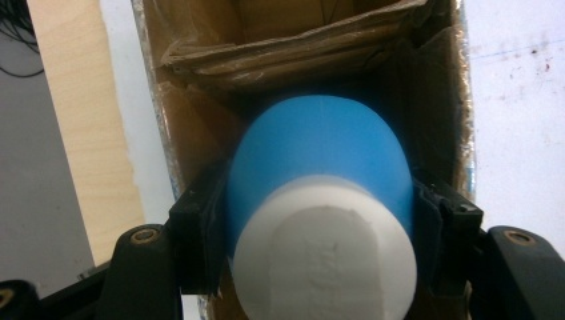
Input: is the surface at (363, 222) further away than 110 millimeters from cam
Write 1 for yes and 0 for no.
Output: 0
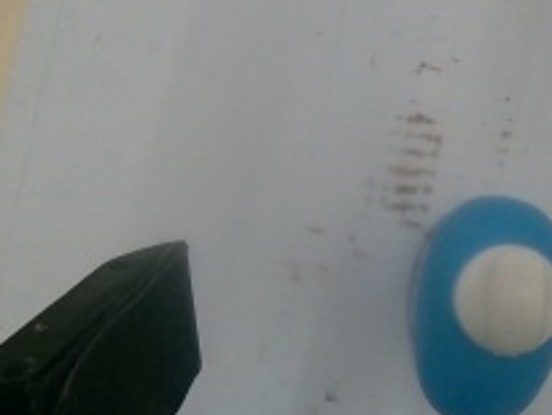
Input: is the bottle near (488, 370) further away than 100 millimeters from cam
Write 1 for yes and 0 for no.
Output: 1
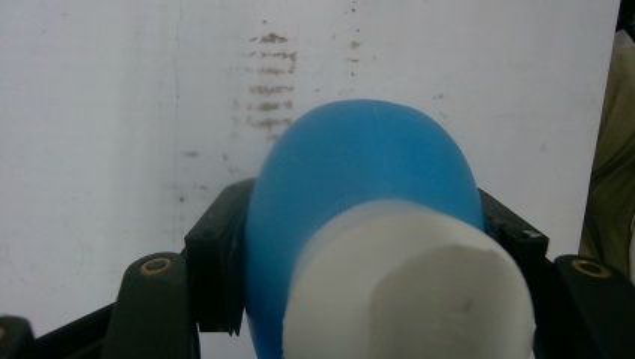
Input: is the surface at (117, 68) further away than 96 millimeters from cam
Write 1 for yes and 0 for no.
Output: 1
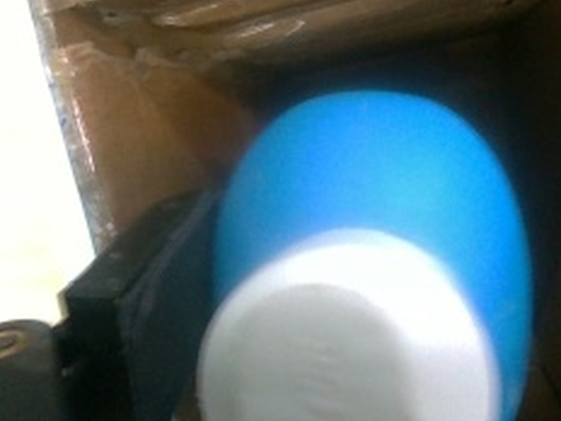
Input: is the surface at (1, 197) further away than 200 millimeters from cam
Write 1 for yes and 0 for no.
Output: 1
